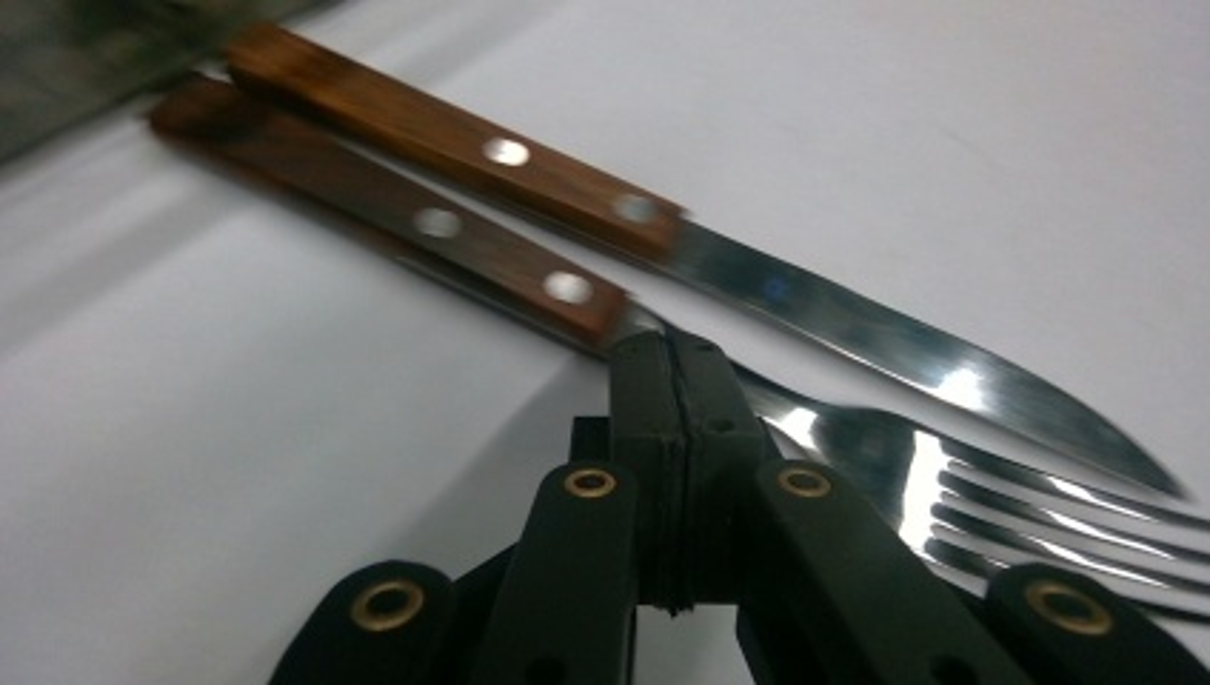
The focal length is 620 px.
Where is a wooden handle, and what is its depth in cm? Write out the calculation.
Position in the image: (283, 67)
Edge pixels: (233, 45), (673, 241)
Size in the image = √((673 − 233)² + (241 − 45)²) = 482 px
True size ≈ 9.6 cm
Depth = focal length × true size / size in the image = 620 × 9.6 / 482 = 12.3 cm
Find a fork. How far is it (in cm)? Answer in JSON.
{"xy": [985, 515], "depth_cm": 11.2}
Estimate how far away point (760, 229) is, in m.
0.13
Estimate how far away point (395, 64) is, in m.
0.14
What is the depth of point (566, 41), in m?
0.15
